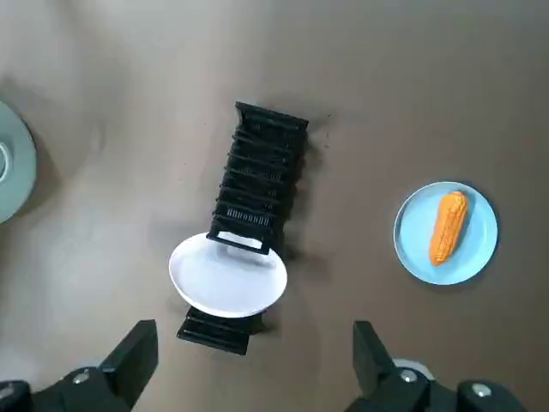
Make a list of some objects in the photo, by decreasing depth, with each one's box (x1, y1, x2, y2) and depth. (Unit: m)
light blue plate: [394, 182, 498, 285]; 0.601 m
black dish rack: [178, 102, 308, 355]; 0.571 m
orange corn cob: [430, 191, 468, 266]; 0.562 m
pale green lid: [0, 102, 37, 223]; 0.554 m
white plate: [169, 233, 287, 318]; 0.526 m

